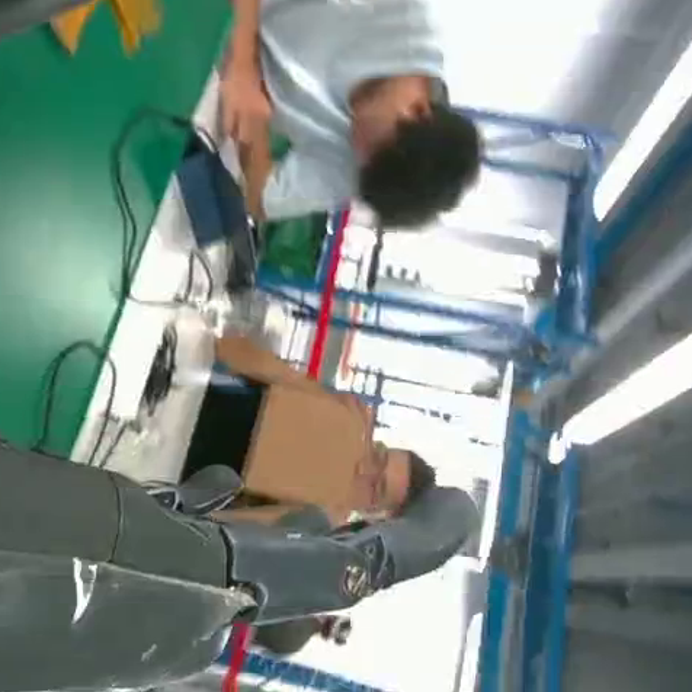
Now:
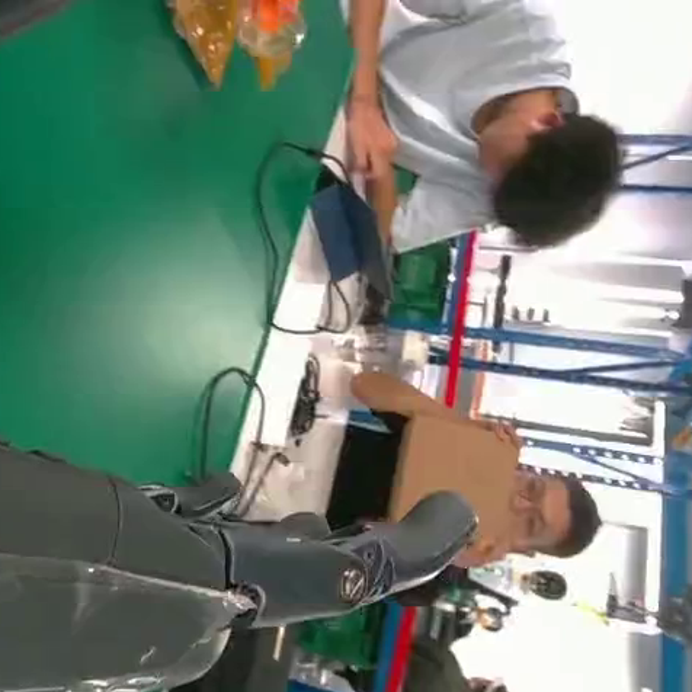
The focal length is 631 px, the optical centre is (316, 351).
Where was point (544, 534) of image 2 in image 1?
[385, 497]
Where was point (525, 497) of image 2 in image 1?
[370, 466]
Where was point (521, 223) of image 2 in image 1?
[385, 208]
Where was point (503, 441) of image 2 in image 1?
[354, 413]
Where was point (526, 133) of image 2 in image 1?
[396, 118]
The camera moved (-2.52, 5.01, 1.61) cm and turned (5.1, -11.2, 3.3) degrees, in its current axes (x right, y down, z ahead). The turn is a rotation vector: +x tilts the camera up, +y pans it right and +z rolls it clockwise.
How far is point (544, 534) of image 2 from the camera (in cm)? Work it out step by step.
Same point in image 1: (385, 497)
Lens distortion: small
With the camera's turn undone = (385, 497) rotated by (-5.1, 11.2, -3.3) degrees = (529, 557)
Shift in y = 557 − 534 = 23 px
Pixels from centre = 557 − 351 = 206 px
Depth = (focal length × move down − pixels from centre × move ahead) ÷ shift = (631 × 5.01 − 206 × 1.61) ÷ 23 = (3161.31 − 331.66) ÷ 23 = 2829.65 ÷ 23 = 123.0 cm
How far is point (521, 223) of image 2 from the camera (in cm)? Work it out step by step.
Same point in image 1: (385, 208)
Lens distortion: small
With the camera's turn undone = (385, 208) rotated by (-5.1, 11.2, -3.3) degrees = (505, 254)
Shift in y = 254 − 223 = 31 px
Pixels from centre = 254 − 351 = -97 px
Depth = (focal length × move down − pixels from centre × move ahead) ÷ shift = (631 × 5.01 − (-97) × 1.61) ÷ 31 = (3161.31 − (-156.17)) ÷ 31 = 3317.48 ÷ 31 = 107.0 cm
